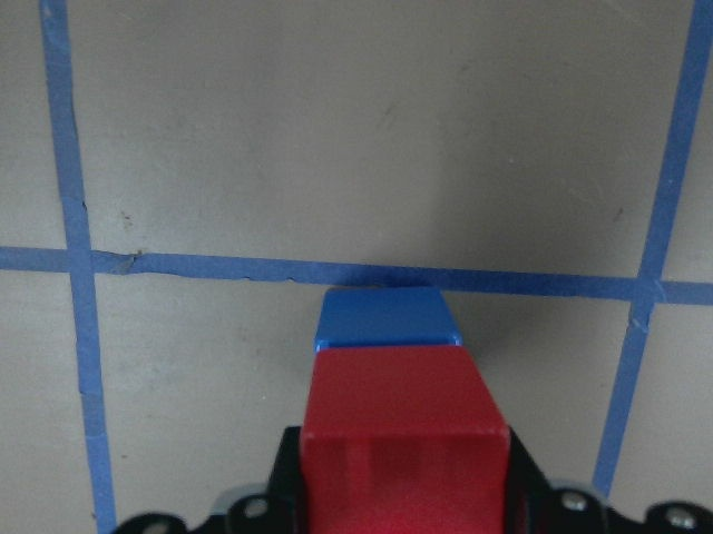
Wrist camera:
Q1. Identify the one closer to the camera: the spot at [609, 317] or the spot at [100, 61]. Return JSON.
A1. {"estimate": "spot at [100, 61]"}

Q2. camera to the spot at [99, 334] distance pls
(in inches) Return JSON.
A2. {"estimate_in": 8.8}

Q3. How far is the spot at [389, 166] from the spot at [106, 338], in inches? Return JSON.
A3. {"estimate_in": 5.6}

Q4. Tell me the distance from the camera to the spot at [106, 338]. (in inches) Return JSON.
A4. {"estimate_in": 8.8}

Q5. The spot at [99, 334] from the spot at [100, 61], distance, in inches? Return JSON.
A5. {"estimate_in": 4.4}

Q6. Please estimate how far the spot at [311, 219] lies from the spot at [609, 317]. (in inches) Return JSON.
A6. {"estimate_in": 5.3}

